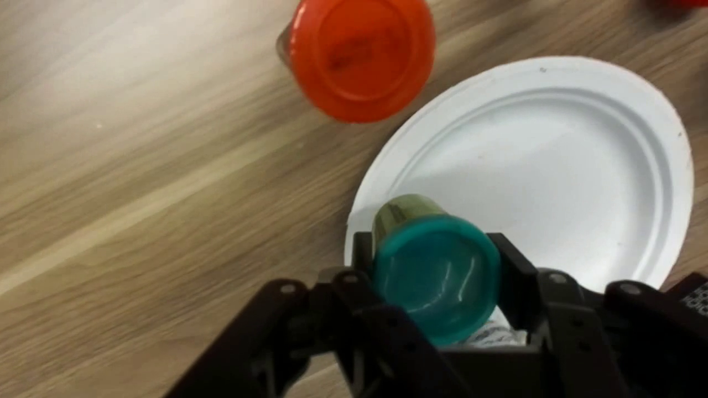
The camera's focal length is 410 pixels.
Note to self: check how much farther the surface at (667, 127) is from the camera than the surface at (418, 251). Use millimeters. 77 millimeters.
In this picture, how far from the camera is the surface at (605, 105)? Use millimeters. 226 millimeters.
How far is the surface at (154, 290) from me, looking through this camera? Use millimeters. 256 millimeters.
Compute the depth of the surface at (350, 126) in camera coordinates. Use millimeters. 234 millimeters.
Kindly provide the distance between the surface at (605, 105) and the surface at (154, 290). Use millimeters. 290 millimeters.
